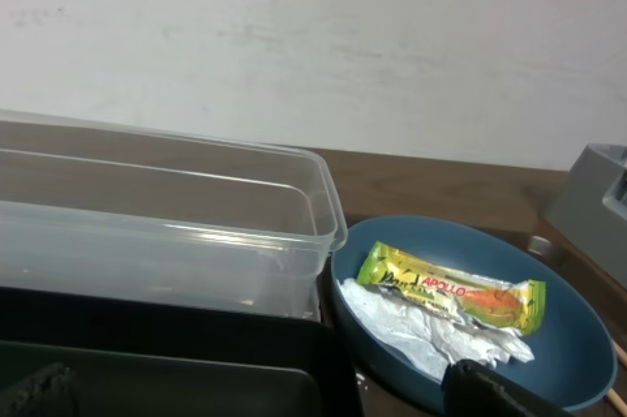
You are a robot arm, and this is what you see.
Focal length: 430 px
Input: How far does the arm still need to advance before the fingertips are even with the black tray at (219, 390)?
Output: Roughly 13cm ahead of the tips.
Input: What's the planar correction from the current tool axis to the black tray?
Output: Move 2cm to the left and 13cm down.
